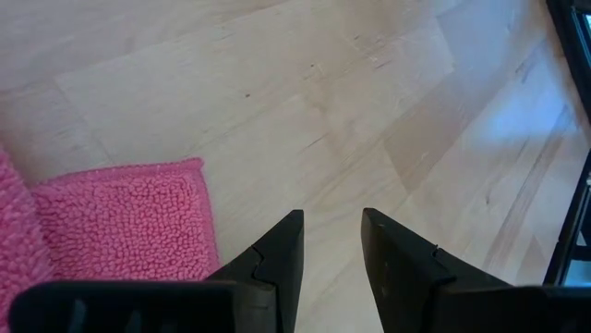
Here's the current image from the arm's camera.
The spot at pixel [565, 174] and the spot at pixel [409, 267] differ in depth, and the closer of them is the spot at pixel [409, 267].
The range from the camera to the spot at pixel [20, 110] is 9.2 cm.
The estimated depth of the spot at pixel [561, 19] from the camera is 42.0 cm.
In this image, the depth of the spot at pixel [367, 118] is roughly 18.0 cm.
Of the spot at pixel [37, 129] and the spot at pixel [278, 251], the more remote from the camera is the spot at pixel [37, 129].
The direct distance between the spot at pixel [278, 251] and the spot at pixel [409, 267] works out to 3.0 cm.
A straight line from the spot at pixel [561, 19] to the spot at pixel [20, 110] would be 59.7 cm long.
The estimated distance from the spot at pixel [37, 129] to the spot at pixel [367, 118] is 15.2 cm.
